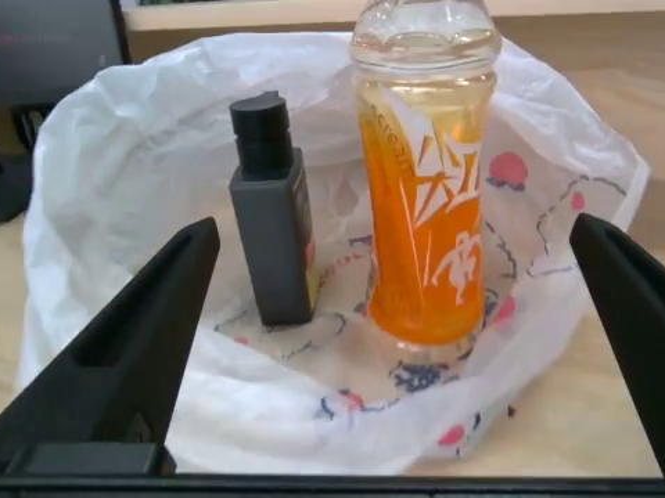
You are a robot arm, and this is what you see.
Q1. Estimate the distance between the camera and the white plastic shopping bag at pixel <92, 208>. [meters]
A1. 0.241 m

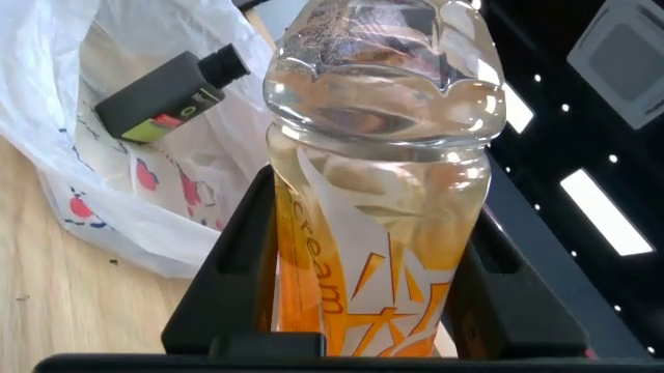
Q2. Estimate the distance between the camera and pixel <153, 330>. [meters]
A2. 0.202 m

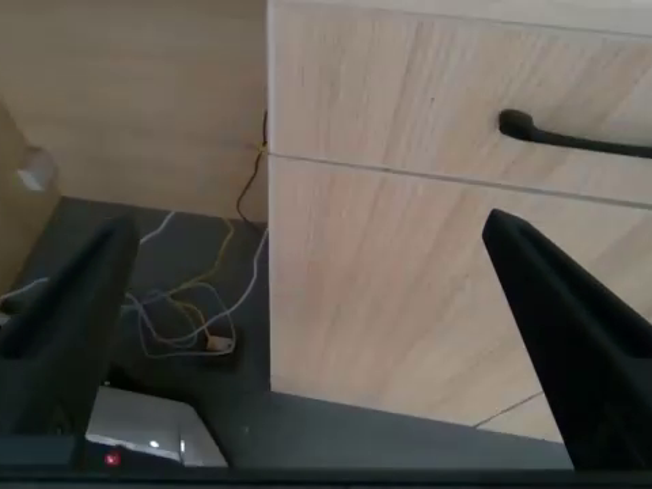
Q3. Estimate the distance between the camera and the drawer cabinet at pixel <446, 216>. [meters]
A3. 0.346 m

